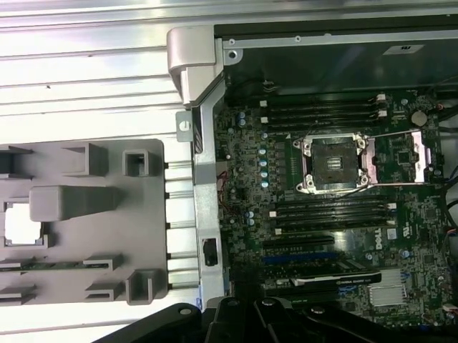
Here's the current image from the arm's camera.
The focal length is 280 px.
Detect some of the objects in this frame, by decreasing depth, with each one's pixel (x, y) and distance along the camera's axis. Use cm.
open computer chassis: [308, 191]; 35.8 cm
green computer motherboard: [335, 198]; 35.8 cm
silver heatsink: [391, 291]; 35.1 cm
gray plastic tray: [100, 204]; 32.4 cm

